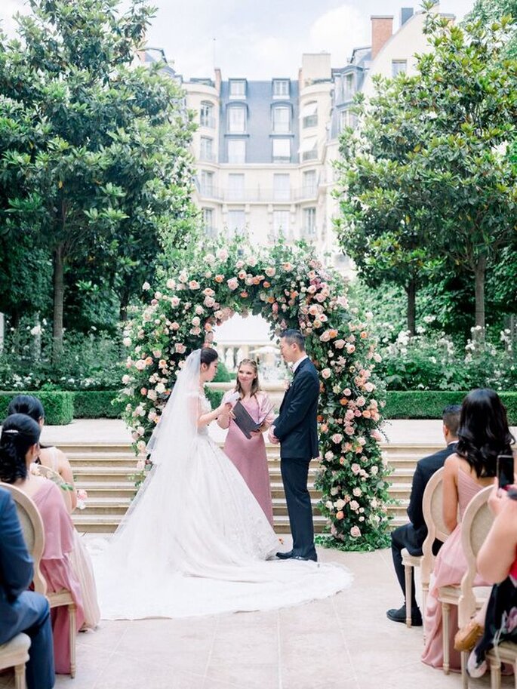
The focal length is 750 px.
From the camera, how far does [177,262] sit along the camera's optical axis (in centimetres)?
805

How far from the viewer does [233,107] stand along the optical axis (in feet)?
174

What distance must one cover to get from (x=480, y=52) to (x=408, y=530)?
49.3ft

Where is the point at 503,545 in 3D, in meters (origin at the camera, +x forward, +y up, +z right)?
(3.03, -0.81, 0.99)

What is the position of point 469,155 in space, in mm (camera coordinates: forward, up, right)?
(16609, 4184, 4686)

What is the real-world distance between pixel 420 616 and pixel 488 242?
12.9 m

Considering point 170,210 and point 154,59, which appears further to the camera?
point 154,59

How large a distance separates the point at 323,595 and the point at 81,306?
16632 mm

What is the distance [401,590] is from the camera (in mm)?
5578

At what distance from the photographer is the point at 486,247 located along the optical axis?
1673cm

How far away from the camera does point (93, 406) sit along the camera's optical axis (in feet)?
52.3

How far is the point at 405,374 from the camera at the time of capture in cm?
1577

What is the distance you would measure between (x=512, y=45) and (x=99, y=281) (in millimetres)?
11770

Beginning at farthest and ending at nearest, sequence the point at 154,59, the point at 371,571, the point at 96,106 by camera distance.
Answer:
the point at 154,59, the point at 96,106, the point at 371,571

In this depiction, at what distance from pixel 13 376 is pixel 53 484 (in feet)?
41.7

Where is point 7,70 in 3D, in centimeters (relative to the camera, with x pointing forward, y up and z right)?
(1698, 621, -568)

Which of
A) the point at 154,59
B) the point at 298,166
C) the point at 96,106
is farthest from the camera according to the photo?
the point at 298,166

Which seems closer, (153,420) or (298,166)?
(153,420)

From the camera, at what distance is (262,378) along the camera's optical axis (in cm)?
2353

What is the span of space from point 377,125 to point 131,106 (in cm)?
594

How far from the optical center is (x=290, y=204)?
51562 mm

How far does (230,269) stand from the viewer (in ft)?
25.2

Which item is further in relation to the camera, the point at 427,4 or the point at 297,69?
the point at 297,69
